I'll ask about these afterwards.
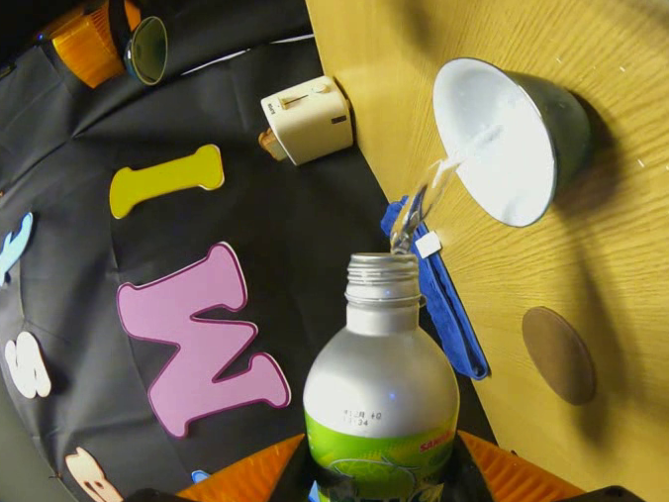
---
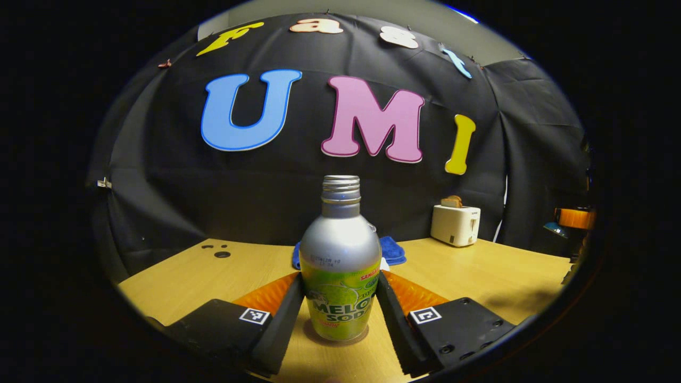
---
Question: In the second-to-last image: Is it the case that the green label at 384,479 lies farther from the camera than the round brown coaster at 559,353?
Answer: Nope

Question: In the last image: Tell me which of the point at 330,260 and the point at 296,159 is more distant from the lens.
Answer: I think the point at 296,159.

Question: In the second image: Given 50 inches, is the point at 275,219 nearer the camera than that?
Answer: Yep

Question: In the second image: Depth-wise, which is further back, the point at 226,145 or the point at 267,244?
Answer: The point at 267,244 is further.

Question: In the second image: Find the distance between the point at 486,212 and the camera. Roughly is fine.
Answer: Depth: 24 inches.

